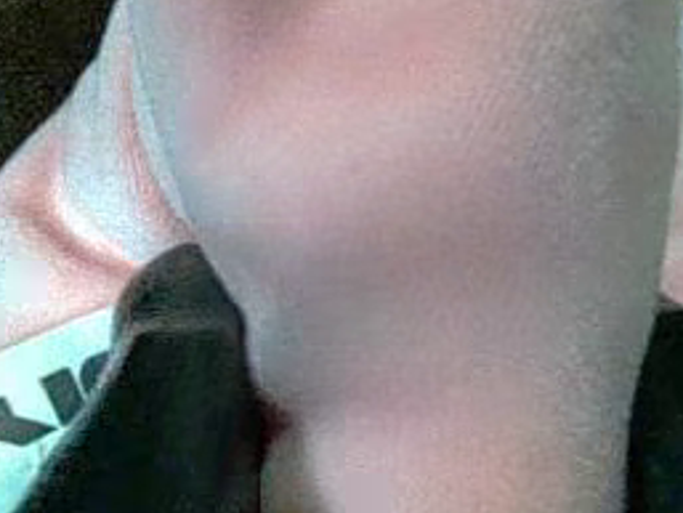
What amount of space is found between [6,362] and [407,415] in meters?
0.061

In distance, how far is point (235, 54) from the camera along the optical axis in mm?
68

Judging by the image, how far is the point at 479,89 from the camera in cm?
6.3

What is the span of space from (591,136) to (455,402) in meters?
0.018

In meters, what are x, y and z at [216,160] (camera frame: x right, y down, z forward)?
(-0.008, -0.006, 0.070)

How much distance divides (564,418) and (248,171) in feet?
0.081

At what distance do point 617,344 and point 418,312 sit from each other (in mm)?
13

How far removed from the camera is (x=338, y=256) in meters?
0.066

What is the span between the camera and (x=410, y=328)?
0.217 feet

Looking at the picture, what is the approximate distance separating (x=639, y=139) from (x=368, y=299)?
0.020 metres

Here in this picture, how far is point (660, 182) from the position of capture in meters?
0.071

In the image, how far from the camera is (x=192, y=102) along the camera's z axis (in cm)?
7.1

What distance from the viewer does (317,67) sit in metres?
0.066

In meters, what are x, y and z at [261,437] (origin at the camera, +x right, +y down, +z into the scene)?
(-0.005, 0.012, 0.072)

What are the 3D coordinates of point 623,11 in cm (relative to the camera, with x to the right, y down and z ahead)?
(1.7, -1.5, 6.6)

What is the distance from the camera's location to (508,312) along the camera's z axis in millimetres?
65

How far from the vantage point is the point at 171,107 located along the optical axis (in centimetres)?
7.4

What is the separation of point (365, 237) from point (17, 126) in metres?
0.096
